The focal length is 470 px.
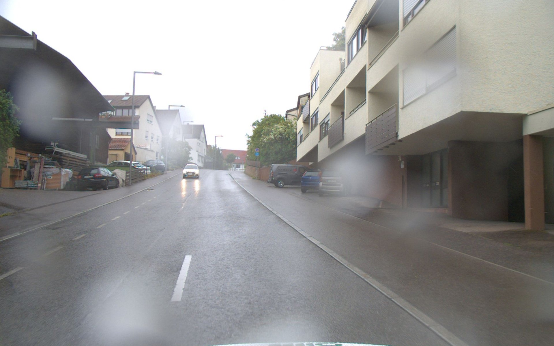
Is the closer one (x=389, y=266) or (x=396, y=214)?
(x=389, y=266)

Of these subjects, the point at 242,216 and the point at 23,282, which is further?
the point at 242,216

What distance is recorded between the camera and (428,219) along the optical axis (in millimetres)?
15321

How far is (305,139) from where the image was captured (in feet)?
134

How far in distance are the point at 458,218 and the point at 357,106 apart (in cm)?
1058

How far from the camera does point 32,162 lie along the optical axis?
32630 millimetres

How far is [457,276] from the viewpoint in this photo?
6816 millimetres

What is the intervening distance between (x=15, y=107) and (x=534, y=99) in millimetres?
13930

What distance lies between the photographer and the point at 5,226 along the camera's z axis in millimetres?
11878

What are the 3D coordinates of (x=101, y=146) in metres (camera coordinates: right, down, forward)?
(-18.28, -2.33, 47.29)

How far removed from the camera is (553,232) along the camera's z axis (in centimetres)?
1128

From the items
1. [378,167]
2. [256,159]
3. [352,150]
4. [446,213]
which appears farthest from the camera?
[256,159]

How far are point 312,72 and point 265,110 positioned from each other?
78.4ft

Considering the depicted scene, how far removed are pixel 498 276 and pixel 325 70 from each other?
28519 mm

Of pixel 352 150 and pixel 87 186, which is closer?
pixel 352 150

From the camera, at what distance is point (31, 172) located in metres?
29.3

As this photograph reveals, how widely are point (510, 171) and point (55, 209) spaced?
634 inches

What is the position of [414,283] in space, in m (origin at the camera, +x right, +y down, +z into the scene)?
(1.84, 1.49, 6.45)

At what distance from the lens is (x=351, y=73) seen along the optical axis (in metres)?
24.1

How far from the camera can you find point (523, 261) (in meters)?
8.11

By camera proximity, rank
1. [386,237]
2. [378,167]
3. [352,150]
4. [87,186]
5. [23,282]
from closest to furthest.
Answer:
1. [23,282]
2. [386,237]
3. [378,167]
4. [352,150]
5. [87,186]

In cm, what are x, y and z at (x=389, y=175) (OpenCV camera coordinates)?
(534, 26, 2308)

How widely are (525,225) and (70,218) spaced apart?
43.8 ft
